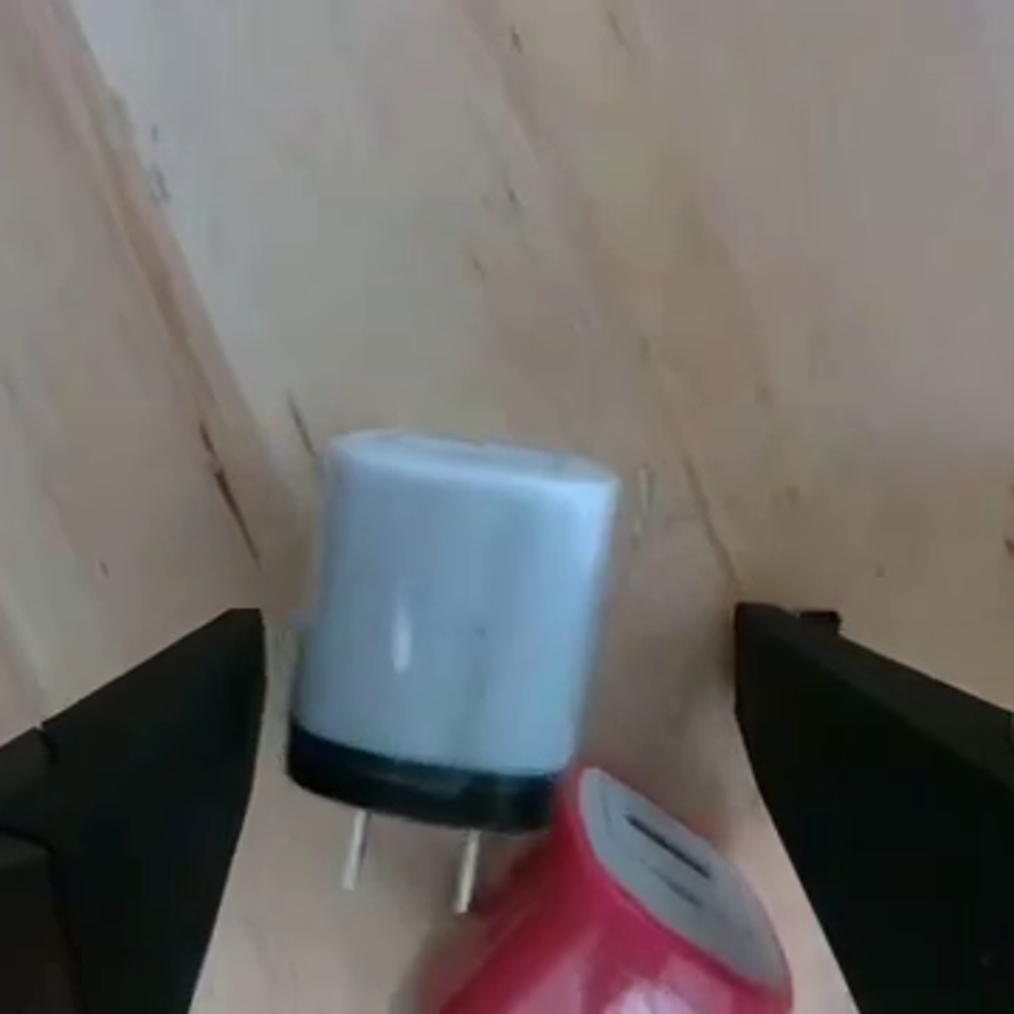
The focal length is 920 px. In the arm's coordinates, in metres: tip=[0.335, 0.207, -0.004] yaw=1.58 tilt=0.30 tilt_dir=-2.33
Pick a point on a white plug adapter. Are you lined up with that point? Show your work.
White plug adapter: pixel (452, 663)
Where the gripper would land: (524, 654)
Offset right in the picture ~ -0.005 m
Offset up in the picture ~ 0.004 m
Picture right, in the arm's axes = (cos(yaw), sin(yaw)) = (cos(1.58), sin(1.58)) = (-0.009, 1.000)
Picture up, in the arm's axes = (-sin(yaw), cos(yaw)) = (-1.000, -0.009)
Move = offset right * picture right + offset up * picture up = -0.005 * (-0.009, 1.000) + 0.004 * (-1.000, -0.009) = (-0.004, -0.005) m
New position = tip + move = (0.335, 0.207) + (-0.004, -0.005) = (0.331, 0.202) m
Distance to move = sqrt((-0.004)**2 + (-0.005)**2) = 0.006 m
Lined up (within 0.02 m)? 0.006 < 0.02, so yes
